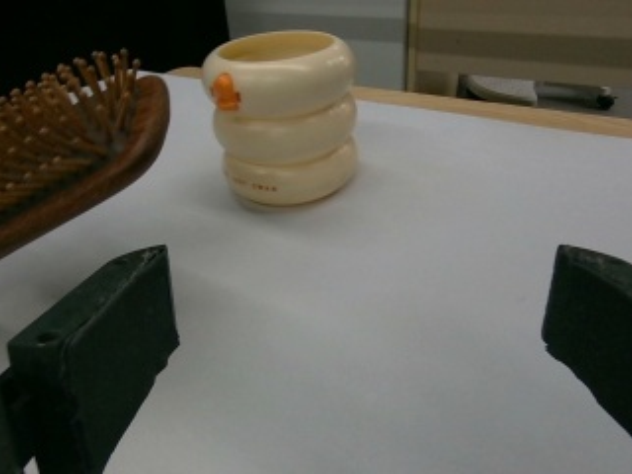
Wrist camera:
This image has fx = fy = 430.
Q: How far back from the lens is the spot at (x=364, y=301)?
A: It's 9.0 inches away.
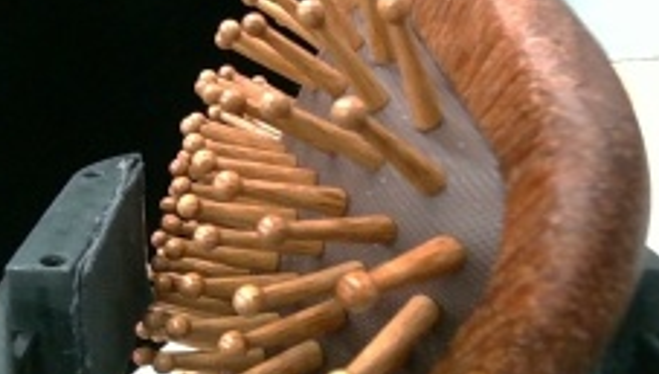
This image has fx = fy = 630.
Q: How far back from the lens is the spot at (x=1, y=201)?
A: It's 45.3 inches away.
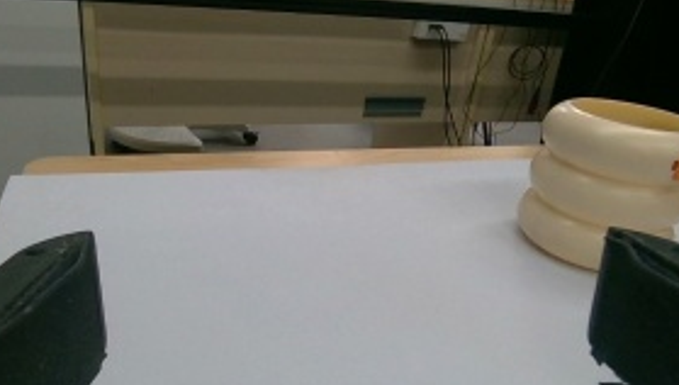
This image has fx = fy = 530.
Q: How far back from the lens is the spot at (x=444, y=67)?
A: It's 65.3 inches away.
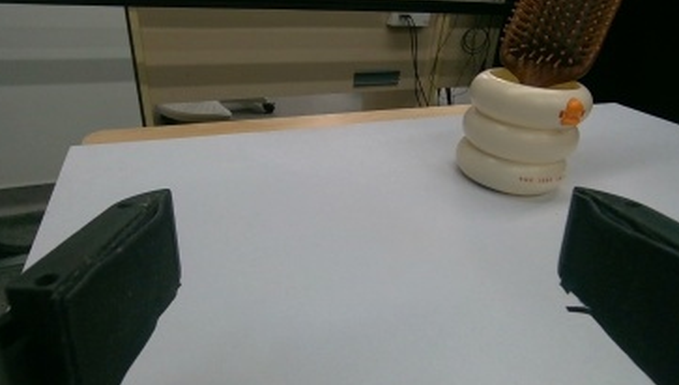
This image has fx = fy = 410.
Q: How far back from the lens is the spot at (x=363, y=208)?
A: It's 13.5 inches away.
